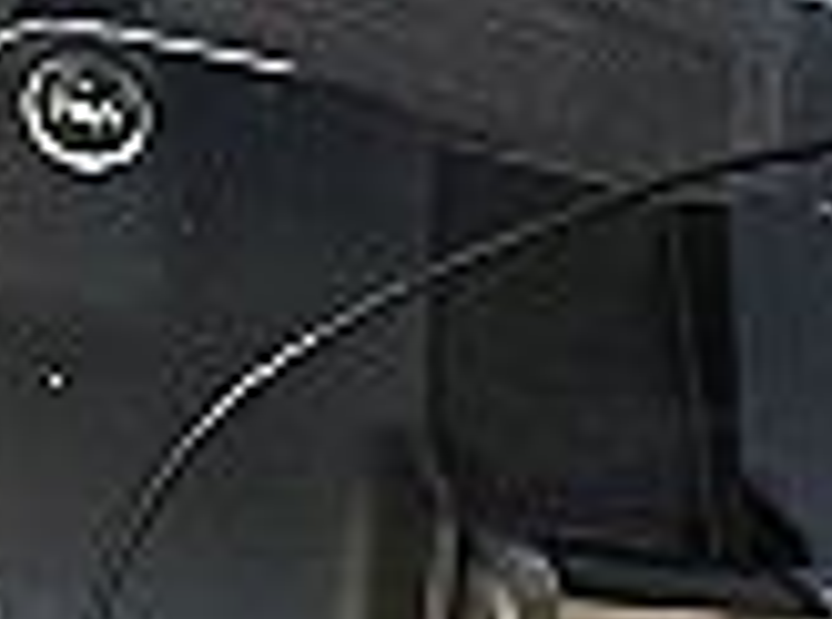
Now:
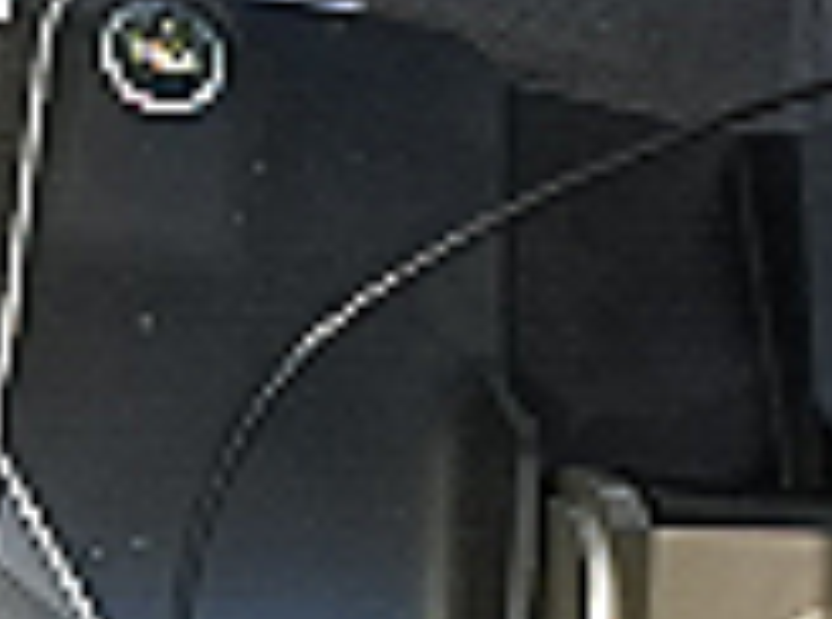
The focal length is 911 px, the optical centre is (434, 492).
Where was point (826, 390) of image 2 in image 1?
[754, 458]
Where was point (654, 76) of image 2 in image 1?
[599, 141]
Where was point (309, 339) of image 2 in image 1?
[226, 400]
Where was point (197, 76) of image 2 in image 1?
[119, 135]
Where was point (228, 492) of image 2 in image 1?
[136, 553]
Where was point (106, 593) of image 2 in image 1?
out of view
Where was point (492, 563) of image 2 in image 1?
out of view
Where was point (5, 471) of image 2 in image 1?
out of view
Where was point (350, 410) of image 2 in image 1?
[266, 472]
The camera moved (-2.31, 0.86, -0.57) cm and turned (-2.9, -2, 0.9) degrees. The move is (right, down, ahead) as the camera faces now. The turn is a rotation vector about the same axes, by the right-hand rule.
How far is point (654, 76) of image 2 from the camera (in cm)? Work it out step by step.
Match in image 1: (599, 141)
Lens distortion: small
Corrected for the turn = (599, 141) rotated by (2.9, 2, -0.9) degrees = (630, 81)
Shift in x = 630 - 654 = -24 px
Pixels from centre = 630 - 434 = 196 px
Depth = (focal length * move right - pixels from centre * move ahead) / shift = (911 * (-2.31) - 196 * (-0.57)) / (-24) = (-2104.41 - (-111.72)) / (-24) = -1992.69 / (-24) = 83.0 cm
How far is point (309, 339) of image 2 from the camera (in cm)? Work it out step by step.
Match in image 1: (226, 400)
Lens distortion: small
Corrected for the turn = (226, 400) rotated by (2.9, 2, -0.9) degrees = (256, 357)
Shift in x = 256 - 309 = -53 px
Pixels from centre = 256 - 434 = -178 px
Depth = (focal length * move right - pixels from centre * move ahead) / shift = (911 * (-2.31) - (-178) * (-0.57)) / (-53) = (-2104.41 - 101.46) / (-53) = -2205.87 / (-53) = 41.6 cm
